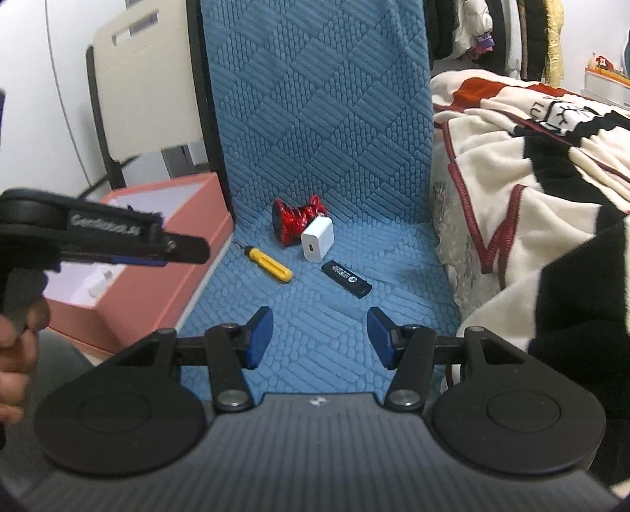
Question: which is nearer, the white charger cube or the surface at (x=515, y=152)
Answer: The surface at (x=515, y=152).

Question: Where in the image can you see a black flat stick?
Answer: (x=347, y=279)

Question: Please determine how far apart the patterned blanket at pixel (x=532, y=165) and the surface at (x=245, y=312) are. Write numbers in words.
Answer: Thirty-nine centimetres.

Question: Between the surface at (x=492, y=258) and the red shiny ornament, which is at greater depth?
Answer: The red shiny ornament.

